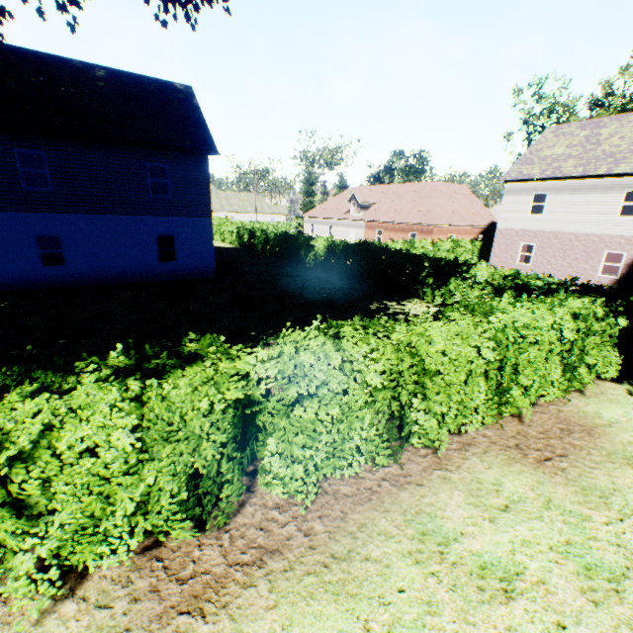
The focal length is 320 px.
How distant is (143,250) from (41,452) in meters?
16.3

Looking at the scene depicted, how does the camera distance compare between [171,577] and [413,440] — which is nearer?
[171,577]

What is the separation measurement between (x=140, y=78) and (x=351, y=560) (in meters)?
24.8

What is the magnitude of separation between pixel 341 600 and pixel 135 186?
1843 centimetres

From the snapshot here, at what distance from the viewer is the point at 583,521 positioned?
14.8 feet

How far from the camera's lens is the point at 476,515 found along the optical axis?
4.54 metres

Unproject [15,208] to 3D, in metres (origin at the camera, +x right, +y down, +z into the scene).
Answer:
(-13.28, -4.77, 13.95)

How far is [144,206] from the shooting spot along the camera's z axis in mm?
16438

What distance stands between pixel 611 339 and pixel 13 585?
35.2 ft

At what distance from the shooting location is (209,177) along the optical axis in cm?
1764

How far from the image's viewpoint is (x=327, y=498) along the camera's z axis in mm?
4695

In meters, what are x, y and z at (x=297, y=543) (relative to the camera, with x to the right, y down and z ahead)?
(-0.25, 2.90, 4.05)

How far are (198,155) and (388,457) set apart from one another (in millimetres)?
17739

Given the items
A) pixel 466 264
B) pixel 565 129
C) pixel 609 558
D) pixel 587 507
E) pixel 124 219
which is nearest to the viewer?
pixel 609 558

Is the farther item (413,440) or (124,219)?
(124,219)

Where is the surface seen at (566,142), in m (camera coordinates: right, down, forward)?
(18.12, -12.60, 22.97)

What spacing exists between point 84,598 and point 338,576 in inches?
109

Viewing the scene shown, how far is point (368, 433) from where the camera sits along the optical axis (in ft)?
16.3

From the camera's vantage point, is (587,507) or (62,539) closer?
(62,539)

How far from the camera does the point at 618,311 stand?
26.5ft

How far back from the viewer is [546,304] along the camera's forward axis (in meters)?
7.90

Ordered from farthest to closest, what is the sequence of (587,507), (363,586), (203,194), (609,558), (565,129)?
(565,129), (203,194), (587,507), (609,558), (363,586)

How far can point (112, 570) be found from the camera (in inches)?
144
